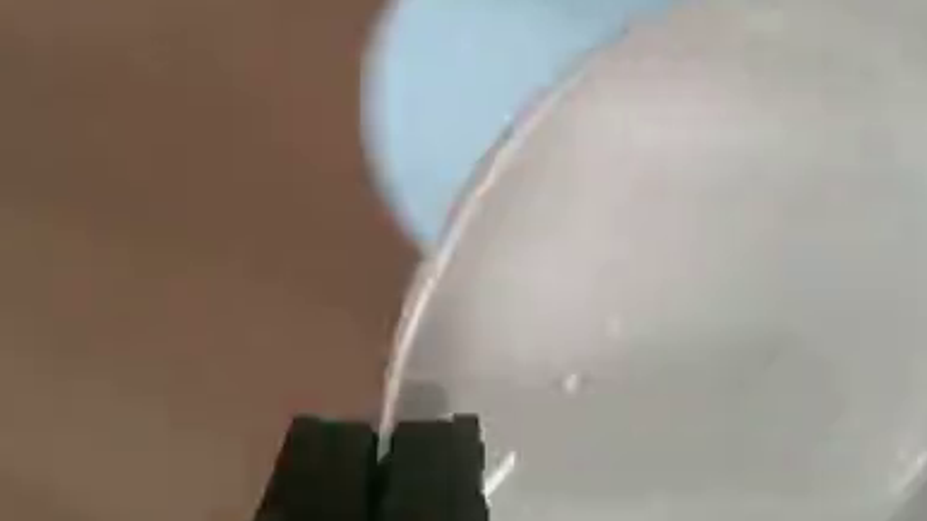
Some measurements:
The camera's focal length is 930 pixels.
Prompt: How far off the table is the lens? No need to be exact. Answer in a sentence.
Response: The camera is at 14 inches.

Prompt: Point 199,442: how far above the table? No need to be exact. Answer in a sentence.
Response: Its height is 0 inches.

